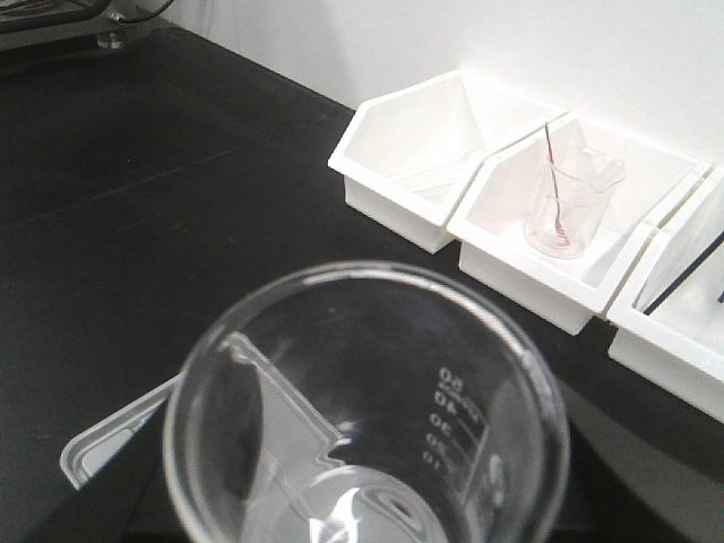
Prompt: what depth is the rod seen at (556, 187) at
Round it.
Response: 0.61 m, roughly.

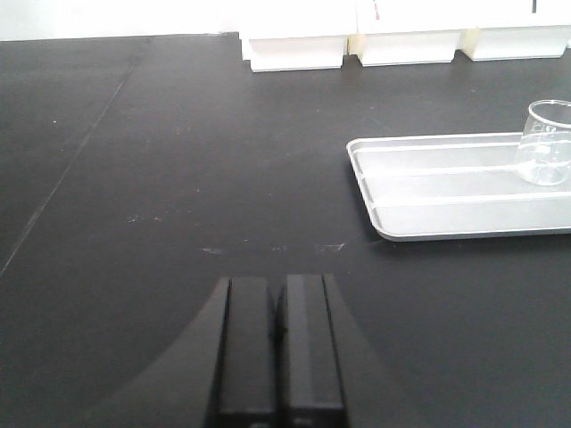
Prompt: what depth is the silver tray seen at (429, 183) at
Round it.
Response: 0.39 m, roughly.

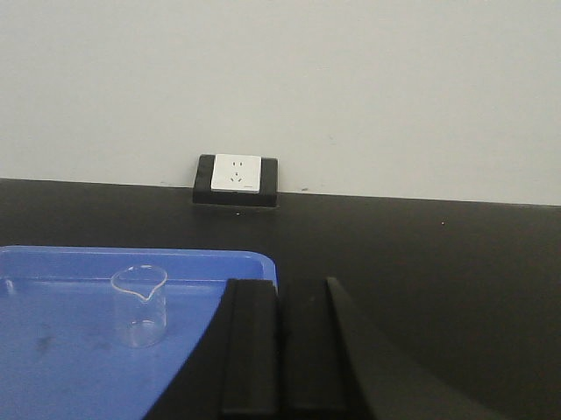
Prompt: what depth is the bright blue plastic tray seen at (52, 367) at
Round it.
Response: 0.36 m, roughly.

